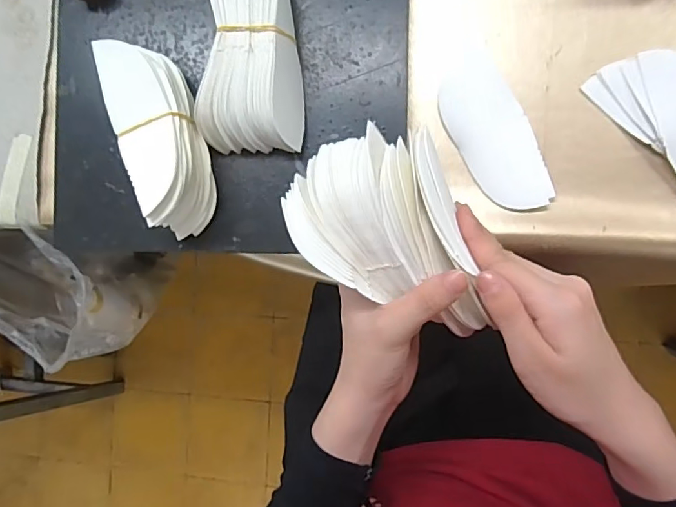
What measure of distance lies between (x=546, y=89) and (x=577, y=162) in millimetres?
63

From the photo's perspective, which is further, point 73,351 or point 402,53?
point 73,351

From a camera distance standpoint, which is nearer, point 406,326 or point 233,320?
point 406,326

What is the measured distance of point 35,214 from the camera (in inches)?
18.29

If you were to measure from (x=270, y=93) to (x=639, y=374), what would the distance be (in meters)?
1.034

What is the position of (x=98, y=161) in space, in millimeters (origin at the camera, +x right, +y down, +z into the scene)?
(-207, -79, 437)

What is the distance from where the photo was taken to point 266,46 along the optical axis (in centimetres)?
36.5

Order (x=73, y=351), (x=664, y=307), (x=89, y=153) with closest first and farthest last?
(x=89, y=153) < (x=73, y=351) < (x=664, y=307)

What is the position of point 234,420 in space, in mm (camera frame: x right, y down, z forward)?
(-243, 392, 1187)

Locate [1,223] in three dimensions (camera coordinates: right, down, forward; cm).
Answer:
(-31.5, -2.8, 47.3)

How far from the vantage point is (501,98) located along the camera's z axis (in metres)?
0.412

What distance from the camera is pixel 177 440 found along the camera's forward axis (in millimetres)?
1192

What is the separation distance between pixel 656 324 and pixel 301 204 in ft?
3.375

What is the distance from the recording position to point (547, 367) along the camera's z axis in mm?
280

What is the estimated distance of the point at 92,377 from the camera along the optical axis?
1185 mm

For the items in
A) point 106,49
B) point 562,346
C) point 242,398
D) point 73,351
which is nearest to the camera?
point 562,346

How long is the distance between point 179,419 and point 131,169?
0.955 m

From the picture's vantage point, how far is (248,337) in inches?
45.97

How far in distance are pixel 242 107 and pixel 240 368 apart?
89.7cm

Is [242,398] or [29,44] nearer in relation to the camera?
[29,44]

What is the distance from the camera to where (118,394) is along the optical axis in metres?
1.191

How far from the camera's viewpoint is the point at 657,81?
384 millimetres

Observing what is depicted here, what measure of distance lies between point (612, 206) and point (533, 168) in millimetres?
68
